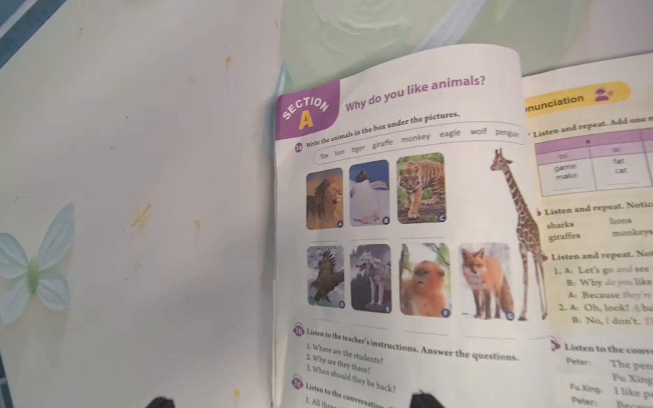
How far does the camera sit from the spot at [487, 60] in millimetres? Roughly is fine. Don't use digits.
Answer: one hundred ninety-seven millimetres
I'd like the distance from the camera to the spot at [108, 303]. [millimetres] Roughly is fine. Don't use digits.
Answer: two hundred forty-eight millimetres
what is distance of the spot at [103, 356] to the camera
[millimetres] Roughly is fine. Don't use digits.
Answer: two hundred forty-one millimetres
